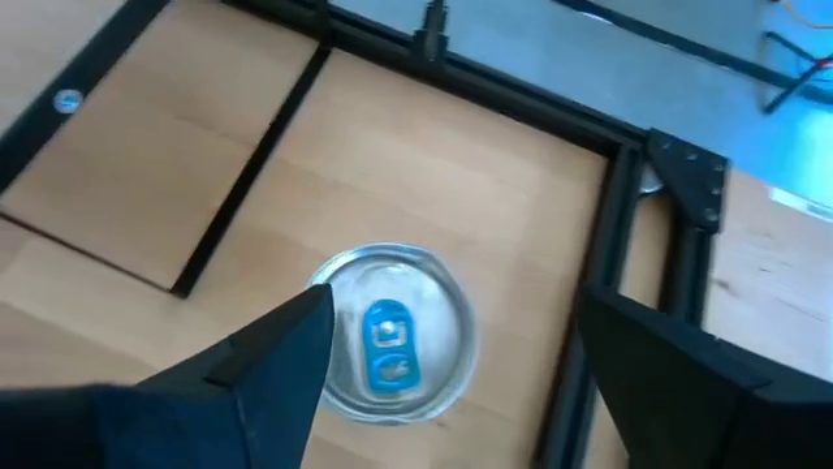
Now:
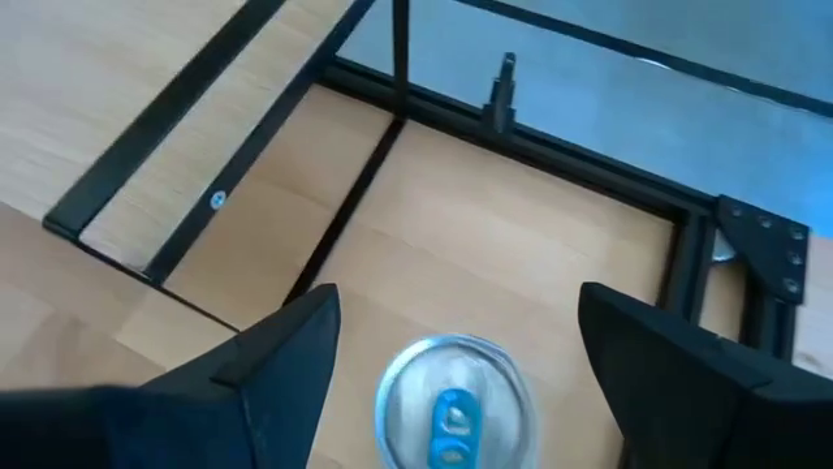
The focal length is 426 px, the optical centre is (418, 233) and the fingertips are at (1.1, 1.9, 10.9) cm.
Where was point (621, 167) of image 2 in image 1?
[556, 100]
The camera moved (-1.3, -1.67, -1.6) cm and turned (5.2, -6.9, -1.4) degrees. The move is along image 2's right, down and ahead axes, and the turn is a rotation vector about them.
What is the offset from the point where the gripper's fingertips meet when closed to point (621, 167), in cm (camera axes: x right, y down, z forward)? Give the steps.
In image 1: (556, 100)
Lens distortion: small
With the camera's turn undone = (556, 100) rotated by (-5.2, 6.9, 1.4) degrees = (614, 140)
Parallax in y = 140 − 167 = -27 px
Pixels from centre = 140 − 233 = -93 px
Depth = (focal length × move down − pixels from centre × move ahead) / parallax = (426 × (-1.67) − (-93) × (-1.6)) / (-27) = (-711.42 − 148.8) / (-27) = -860.22 / (-27) = 31.9 cm
Right of the camera = (x − centre x) × depth / focal length = (621 − 418) × 31.9 / 426 = 15.2 cm
Down from the camera = (y − centre y) × depth / focal length = (167 − 233) × 31.9 / 426 = -4.9 cm
From the fingertips = (right, down, depth) − fingertips = (15.2, -4.9, 31.9) − (1.1, 1.9, 10.9) = (14.1, -6.8, 21.0) cm
Between the fingers? no
